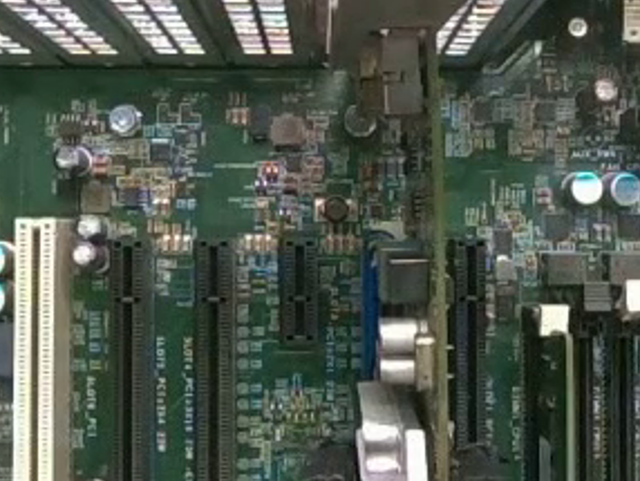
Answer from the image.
i need the depth for the green motherboard near 274,222
Use mm. No need to be exact. Answer in a sentence.
Answer: Looking through the camera, the green motherboard near 274,222 is about 221 millimeters away.
Pixel 632,81 — depth in mm? No need to be exact. Answer in a sentence.
Answer: In camera coordinates, pixel 632,81 has a depth of 220 millimeters.
Camera distance of pixel 5,81 in mm? No need to be exact. Answer in a sentence.
Answer: In camera coordinates, pixel 5,81 has a depth of 222 millimeters.
